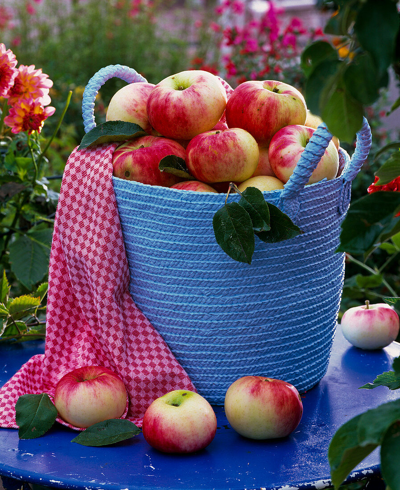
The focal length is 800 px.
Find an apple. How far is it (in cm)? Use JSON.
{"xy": [186, 104], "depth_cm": 85.9}
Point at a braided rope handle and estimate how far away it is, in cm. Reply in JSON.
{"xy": [317, 155], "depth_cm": 76.5}
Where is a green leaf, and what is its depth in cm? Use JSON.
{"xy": [107, 432], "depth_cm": 77.4}
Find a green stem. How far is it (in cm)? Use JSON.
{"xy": [56, 127], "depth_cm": 105.0}
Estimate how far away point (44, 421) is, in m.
0.79
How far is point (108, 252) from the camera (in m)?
0.85
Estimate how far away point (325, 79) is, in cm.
51.1
